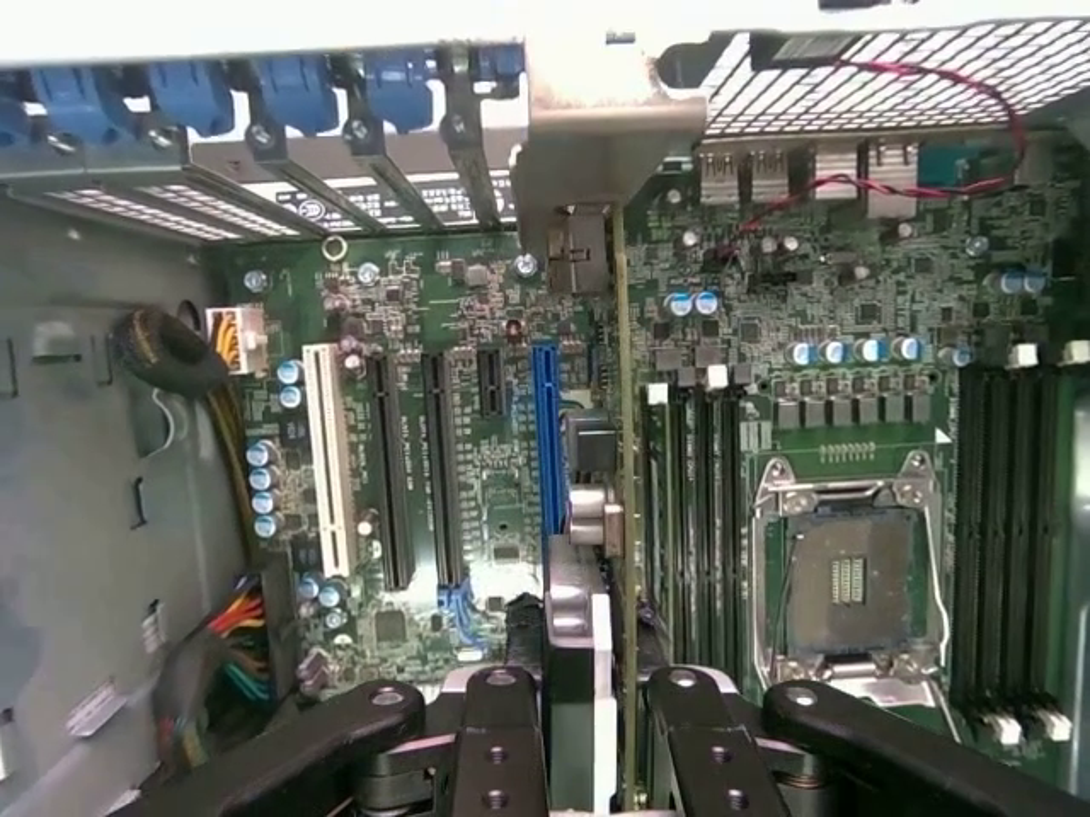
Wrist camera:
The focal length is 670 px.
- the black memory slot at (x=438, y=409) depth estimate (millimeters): 248
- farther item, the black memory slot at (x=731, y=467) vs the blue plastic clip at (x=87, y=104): black memory slot
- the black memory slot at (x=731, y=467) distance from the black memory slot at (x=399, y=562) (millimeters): 132
